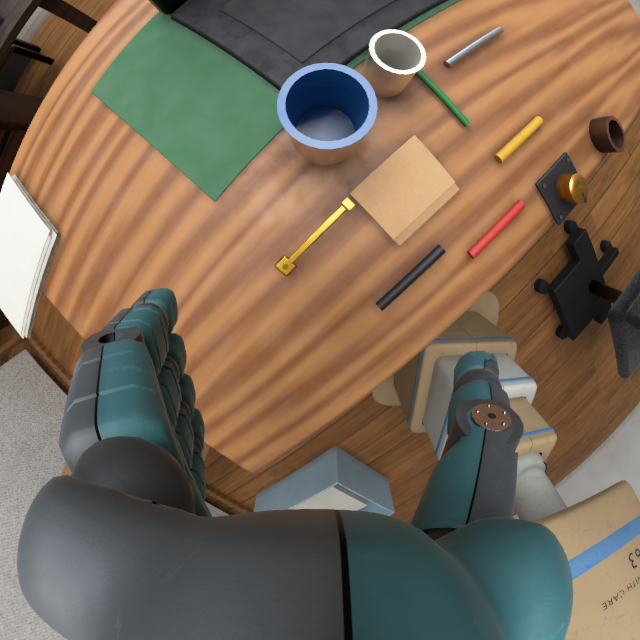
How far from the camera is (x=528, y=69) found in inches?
11.14

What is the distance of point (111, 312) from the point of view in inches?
17.60

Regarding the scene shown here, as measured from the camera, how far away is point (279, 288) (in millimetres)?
434

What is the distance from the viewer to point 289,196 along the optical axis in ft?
1.26

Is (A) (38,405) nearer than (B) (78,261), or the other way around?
(B) (78,261)

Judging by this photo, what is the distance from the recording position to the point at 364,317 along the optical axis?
450 millimetres

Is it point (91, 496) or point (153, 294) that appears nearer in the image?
point (91, 496)

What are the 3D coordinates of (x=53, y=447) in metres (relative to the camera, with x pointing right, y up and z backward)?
(-1.479, -0.707, -1.060)

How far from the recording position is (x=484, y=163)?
358 mm

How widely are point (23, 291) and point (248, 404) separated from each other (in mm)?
558

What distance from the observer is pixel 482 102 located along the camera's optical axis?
320mm

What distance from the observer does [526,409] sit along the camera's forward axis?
0.58 meters

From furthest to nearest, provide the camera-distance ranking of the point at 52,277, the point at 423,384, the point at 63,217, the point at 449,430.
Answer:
the point at 423,384
the point at 52,277
the point at 63,217
the point at 449,430

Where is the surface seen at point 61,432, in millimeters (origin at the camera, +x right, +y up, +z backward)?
(-56, -25, -44)

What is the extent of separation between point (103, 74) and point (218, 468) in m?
1.91

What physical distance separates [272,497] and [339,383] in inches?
57.43

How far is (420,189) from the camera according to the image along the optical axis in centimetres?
36.9

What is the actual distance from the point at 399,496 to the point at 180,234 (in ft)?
6.61

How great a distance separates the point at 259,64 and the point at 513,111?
15.56 inches

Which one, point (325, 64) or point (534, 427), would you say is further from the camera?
point (534, 427)

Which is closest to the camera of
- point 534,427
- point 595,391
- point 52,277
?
point 52,277

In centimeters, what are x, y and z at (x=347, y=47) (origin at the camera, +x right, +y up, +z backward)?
(3.8, 37.8, -28.7)

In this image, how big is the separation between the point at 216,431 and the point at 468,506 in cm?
56.2
